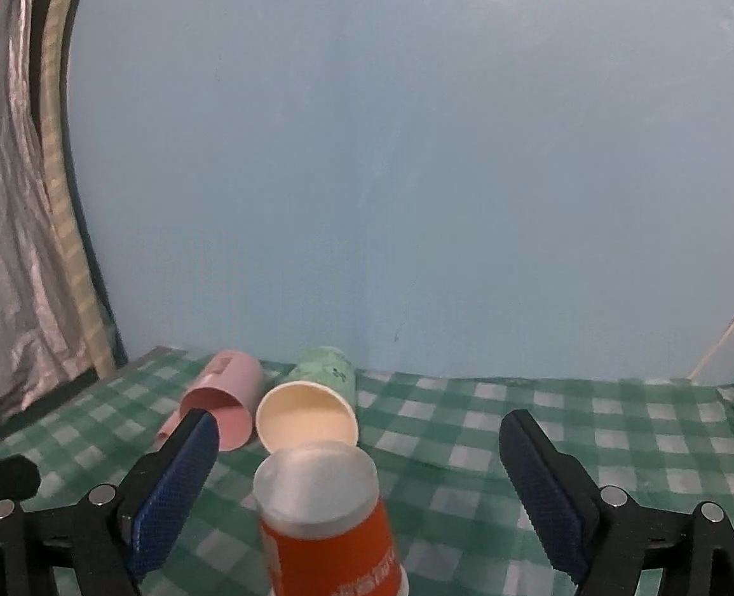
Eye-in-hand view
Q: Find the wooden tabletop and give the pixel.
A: I can't spot any wooden tabletop.
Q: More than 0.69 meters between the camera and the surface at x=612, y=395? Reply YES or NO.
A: NO
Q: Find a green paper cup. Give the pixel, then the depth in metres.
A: x=311, y=406, 0.39 meters
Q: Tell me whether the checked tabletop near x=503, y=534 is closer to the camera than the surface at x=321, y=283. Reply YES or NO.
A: YES
